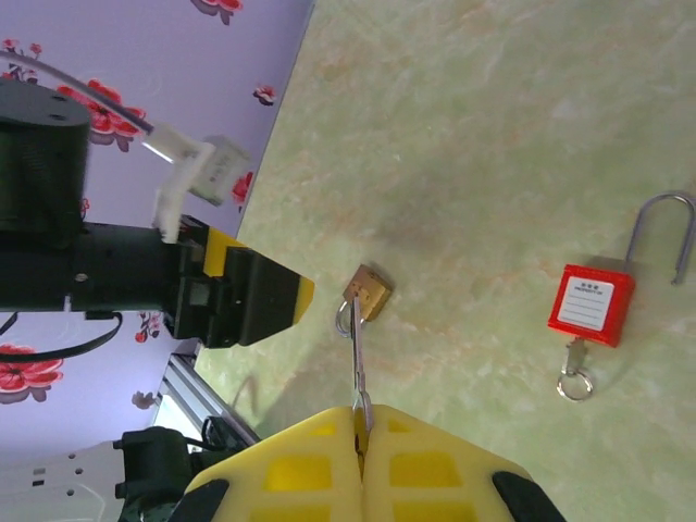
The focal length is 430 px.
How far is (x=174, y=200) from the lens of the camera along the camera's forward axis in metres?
0.260

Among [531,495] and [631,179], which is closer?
[531,495]

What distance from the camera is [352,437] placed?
74mm

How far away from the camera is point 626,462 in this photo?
0.247 meters

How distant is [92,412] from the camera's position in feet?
2.247

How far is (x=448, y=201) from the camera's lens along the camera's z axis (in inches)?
15.49

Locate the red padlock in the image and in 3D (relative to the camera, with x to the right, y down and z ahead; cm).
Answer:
(592, 305), at (15.1, 2.7, 26.4)

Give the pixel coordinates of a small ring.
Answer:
[573, 380]

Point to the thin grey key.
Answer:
(356, 351)

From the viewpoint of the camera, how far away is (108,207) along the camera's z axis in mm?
648

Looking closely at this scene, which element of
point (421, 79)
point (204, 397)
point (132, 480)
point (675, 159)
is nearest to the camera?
point (675, 159)

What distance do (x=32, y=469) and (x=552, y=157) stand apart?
50.7 centimetres

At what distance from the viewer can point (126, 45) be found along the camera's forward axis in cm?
62.7

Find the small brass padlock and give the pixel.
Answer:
(367, 295)

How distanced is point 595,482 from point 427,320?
0.547 ft

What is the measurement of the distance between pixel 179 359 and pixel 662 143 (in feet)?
2.372

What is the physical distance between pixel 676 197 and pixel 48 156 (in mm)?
362

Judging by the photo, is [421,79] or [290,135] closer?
[421,79]

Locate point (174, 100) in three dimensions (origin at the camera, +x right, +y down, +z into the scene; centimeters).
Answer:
(-28.6, -26.2, 68.2)

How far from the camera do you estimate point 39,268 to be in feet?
0.750

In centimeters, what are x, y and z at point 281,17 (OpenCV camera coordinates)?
(-12.8, -44.7, 76.9)
